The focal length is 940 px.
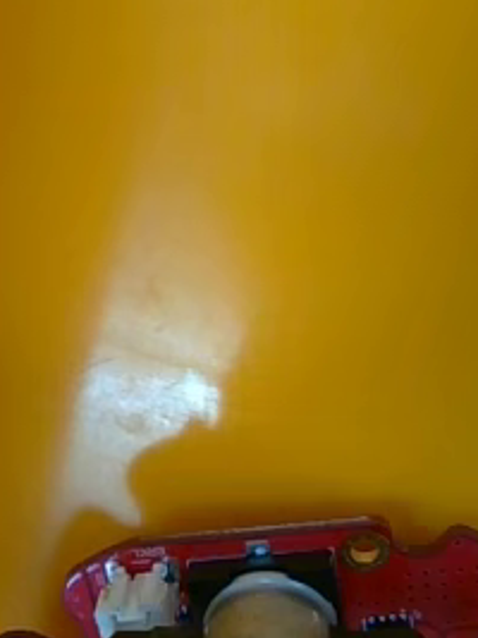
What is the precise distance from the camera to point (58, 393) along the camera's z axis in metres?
0.12

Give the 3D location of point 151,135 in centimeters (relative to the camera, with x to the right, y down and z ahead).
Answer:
(-0.9, -2.0, 10.0)

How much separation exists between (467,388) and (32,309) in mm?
52

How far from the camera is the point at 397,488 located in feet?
0.38

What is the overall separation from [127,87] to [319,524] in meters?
0.06

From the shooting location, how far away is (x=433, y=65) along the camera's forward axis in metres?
0.09

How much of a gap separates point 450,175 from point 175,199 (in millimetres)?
30

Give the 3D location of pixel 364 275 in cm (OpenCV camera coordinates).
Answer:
(1.4, -0.5, 10.2)

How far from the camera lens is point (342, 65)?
3.59 inches

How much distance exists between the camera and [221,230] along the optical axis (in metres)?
0.10

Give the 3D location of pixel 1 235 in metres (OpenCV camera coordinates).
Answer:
(-0.028, -0.010, 0.110)

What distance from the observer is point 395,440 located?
11.2cm

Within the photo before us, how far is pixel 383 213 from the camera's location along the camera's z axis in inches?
3.86

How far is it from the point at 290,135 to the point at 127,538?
0.06m

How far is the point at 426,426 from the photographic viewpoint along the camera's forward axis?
0.11 meters

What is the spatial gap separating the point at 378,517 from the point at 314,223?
1.54 inches

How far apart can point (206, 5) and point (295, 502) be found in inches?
2.43

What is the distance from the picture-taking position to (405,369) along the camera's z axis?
0.350 ft
